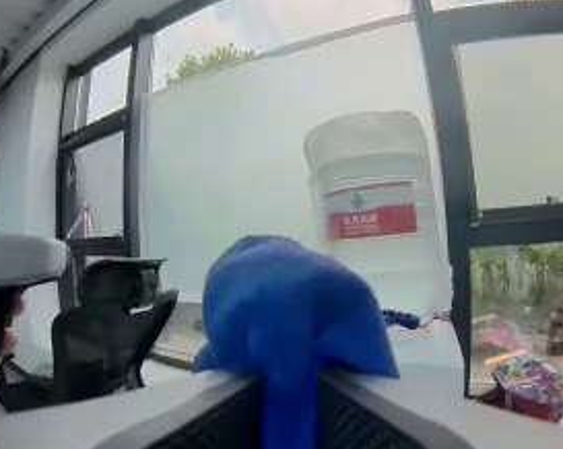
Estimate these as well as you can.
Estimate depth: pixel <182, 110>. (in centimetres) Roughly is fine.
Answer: approximately 170 cm
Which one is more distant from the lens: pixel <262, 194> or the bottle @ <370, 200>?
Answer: pixel <262, 194>
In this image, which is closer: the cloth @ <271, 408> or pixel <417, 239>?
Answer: the cloth @ <271, 408>
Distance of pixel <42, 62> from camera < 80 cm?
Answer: no
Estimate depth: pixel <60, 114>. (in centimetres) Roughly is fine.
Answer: approximately 217 cm
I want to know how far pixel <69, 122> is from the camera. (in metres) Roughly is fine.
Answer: approximately 2.19 m
